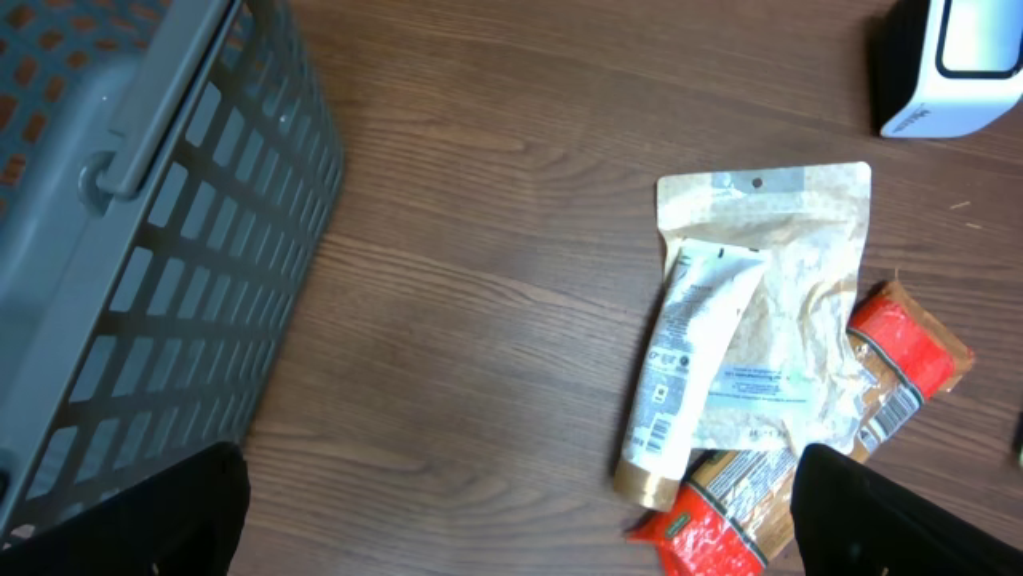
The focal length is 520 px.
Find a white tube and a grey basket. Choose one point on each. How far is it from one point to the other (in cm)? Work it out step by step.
White tube: pixel (715, 277), depth: about 40.6 cm
Grey basket: pixel (171, 143), depth: about 18.5 cm
Gap in the image plane: about 28.4 cm
Depth gap = 40.6 - 18.5 = 22.1 cm
Total distance = sqrt(gap in the image plane^2 + depth gap^2) = sqrt(28.4^2 + 22.1^2) = 36.0 cm
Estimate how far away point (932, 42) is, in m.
0.406
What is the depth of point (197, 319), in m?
0.259
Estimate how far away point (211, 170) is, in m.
0.230
